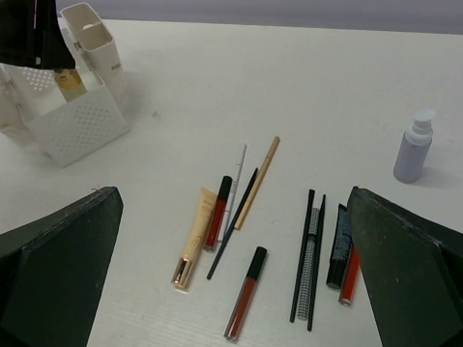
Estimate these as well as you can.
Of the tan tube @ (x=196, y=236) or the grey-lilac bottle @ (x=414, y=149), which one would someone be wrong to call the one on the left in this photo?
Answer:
the grey-lilac bottle
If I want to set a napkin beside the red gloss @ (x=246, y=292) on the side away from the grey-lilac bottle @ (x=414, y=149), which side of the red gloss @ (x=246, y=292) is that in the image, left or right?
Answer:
left
